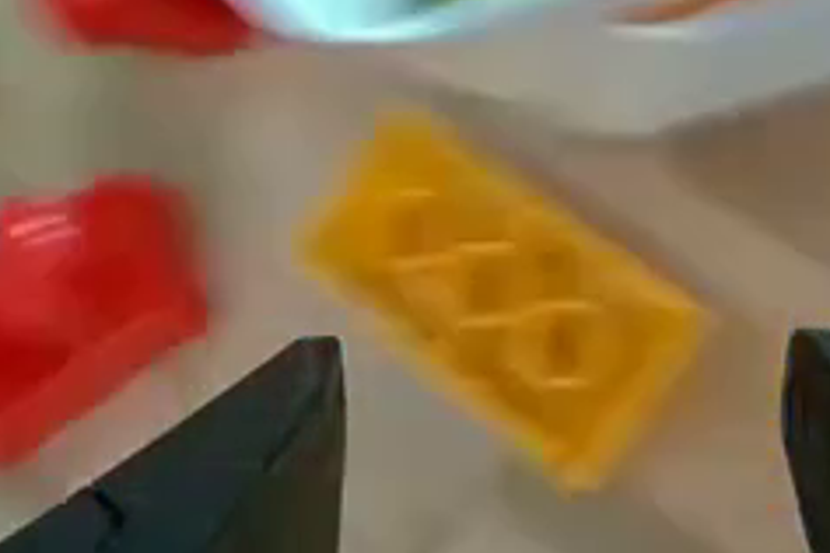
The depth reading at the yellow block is 17.7 cm.
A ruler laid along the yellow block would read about 6.5 cm.
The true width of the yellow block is 3.3 cm.
